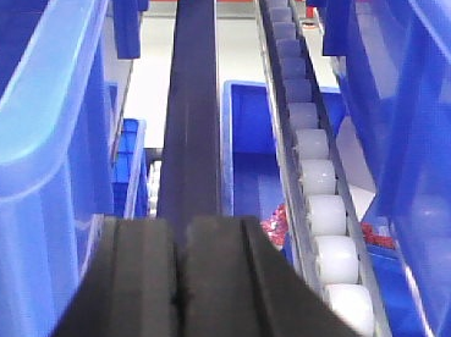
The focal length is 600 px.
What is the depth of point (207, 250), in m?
0.101
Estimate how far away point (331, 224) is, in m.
0.392
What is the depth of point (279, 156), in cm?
47.6
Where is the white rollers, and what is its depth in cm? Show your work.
Position in the image: (324, 217)
Endpoints: (308, 215), (345, 215)
Apparent size = 345 − 308 = 37 px
Real size ≈ 2.3 cm
Depth = focal length × real size ÷ apparent size = 600 × 2.3 ÷ 37 = 37.3 cm
